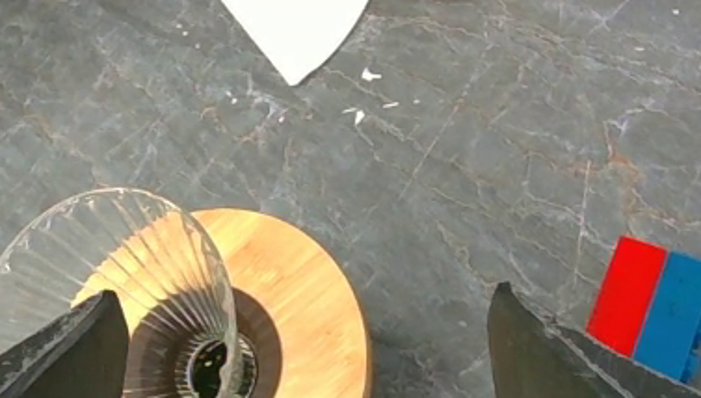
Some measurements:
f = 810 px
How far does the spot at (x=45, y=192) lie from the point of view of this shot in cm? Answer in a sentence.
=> From the lens, the spot at (x=45, y=192) is about 44.5 centimeters away.
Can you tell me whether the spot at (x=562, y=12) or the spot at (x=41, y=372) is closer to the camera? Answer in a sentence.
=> The spot at (x=562, y=12) and the spot at (x=41, y=372) differ in depth, and the closer of them is the spot at (x=41, y=372).
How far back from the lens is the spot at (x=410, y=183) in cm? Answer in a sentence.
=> Looking through the camera, the spot at (x=410, y=183) is about 39.9 centimeters away.
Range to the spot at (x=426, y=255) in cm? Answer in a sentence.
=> The estimated depth of the spot at (x=426, y=255) from the camera is 38.1 centimeters.
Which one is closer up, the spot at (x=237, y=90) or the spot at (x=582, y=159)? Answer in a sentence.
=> Of the spot at (x=237, y=90) and the spot at (x=582, y=159), the shallower in depth is the spot at (x=582, y=159).
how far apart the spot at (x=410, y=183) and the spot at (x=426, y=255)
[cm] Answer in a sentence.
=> Going straight from the spot at (x=410, y=183) to the spot at (x=426, y=255) covers 3.9 centimeters.
